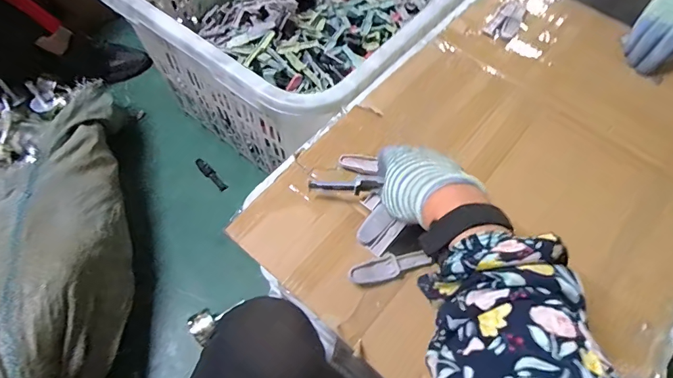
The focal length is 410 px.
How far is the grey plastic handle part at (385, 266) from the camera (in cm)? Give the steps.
Edge pixels: (350, 281), (424, 252)
True size ≈ 8.3 cm
Size in pixels = √((424 − 350)² + (281 − 252)²) = 79 px
Distance = focal length × true size / size in pixels = 410 × 8.3 / 79 = 43.1 cm
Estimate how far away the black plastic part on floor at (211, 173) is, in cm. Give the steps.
Edge pixels: (196, 159), (225, 190)
True size ≈ 9.8 cm
Size in pixels = √((225 − 196)² + (190 − 159)²) = 42 px
Distance = focal length × true size / size in pixels = 410 × 9.8 / 42 = 95.7 cm
